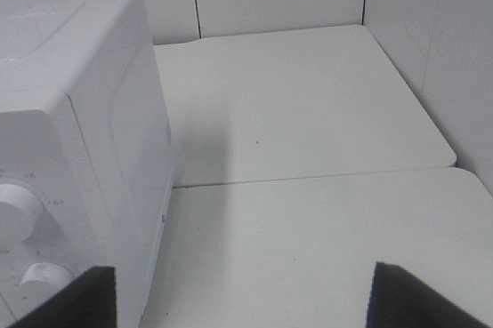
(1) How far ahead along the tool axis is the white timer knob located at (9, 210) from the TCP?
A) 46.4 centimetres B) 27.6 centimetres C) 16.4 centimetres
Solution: C
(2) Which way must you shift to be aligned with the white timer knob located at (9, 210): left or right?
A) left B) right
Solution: A
